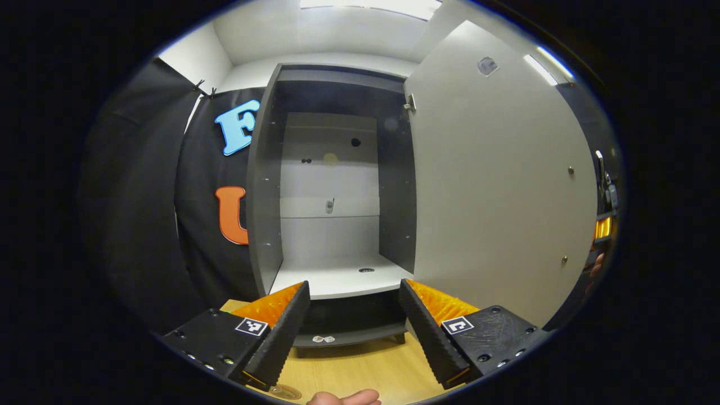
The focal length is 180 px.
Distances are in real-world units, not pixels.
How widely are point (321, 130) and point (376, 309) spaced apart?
744 millimetres

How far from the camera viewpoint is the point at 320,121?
605mm

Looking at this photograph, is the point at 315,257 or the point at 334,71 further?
the point at 315,257

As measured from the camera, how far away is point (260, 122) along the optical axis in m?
0.289

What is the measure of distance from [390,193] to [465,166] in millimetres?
309

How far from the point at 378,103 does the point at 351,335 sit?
792 mm

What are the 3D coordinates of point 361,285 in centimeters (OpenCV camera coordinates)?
(0.8, 20.6, 36.8)

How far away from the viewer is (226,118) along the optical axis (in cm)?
68.8

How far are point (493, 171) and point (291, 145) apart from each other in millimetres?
592

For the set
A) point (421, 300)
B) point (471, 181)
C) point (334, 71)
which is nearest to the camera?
point (421, 300)

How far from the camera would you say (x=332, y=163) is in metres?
0.608

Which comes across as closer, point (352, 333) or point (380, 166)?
point (352, 333)

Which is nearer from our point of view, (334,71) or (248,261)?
(334,71)

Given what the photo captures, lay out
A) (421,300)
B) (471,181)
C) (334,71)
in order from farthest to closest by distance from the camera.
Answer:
(334,71) → (471,181) → (421,300)

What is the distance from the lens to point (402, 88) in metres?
0.409

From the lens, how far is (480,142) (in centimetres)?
21.9

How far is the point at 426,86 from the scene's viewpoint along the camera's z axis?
12.31 inches

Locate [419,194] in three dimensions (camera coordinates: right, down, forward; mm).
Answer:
(138, -27, 386)

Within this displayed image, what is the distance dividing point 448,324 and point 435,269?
0.286m

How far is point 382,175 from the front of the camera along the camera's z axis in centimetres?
60.9

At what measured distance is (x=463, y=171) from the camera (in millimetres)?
261

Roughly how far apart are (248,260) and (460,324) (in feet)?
2.758

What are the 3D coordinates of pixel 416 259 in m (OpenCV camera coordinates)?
(0.136, 0.145, 0.386)
